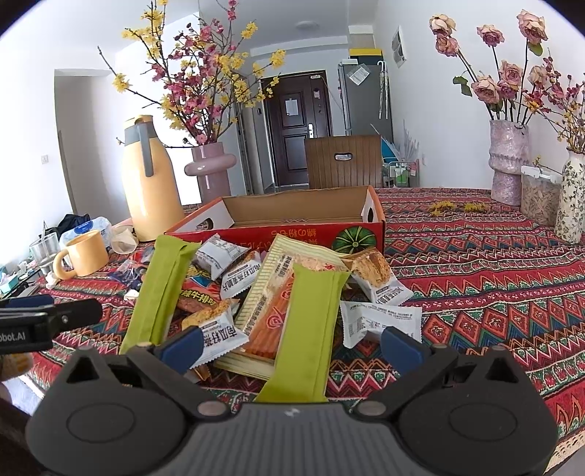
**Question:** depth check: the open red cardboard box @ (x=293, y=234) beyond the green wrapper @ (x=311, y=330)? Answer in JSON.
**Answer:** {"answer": true}

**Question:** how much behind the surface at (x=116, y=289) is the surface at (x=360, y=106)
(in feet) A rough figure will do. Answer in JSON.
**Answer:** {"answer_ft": 8}

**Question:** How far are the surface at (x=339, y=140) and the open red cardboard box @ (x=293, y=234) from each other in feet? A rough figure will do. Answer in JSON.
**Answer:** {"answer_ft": 4}

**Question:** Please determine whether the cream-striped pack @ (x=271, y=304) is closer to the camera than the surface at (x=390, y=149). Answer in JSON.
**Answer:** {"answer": true}

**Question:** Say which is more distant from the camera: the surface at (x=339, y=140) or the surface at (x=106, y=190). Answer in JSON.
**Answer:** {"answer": "surface at (x=106, y=190)"}

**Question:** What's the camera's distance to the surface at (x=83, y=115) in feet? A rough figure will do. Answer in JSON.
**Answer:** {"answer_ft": 9}

